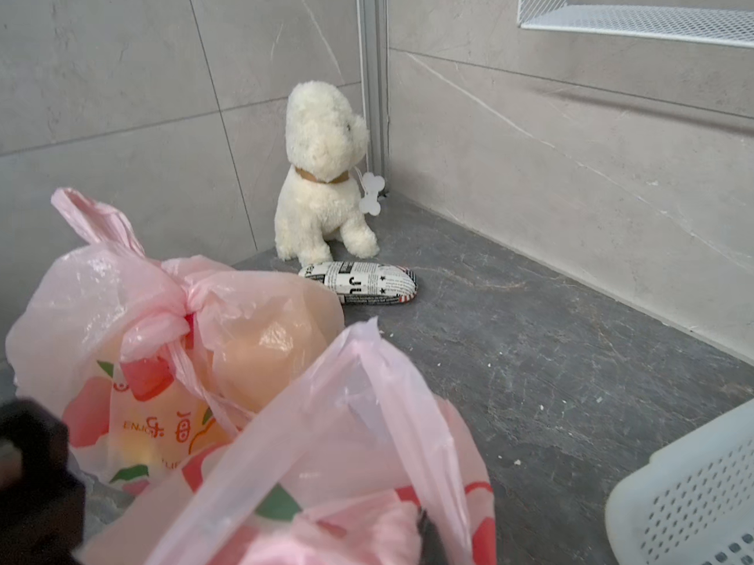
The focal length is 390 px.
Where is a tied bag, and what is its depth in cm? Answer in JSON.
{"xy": [154, 359], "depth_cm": 27.7}
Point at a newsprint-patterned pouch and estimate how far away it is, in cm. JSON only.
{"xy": [364, 281], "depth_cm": 50.0}
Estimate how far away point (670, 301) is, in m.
0.511
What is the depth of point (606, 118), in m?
0.484
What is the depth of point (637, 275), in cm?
52.8
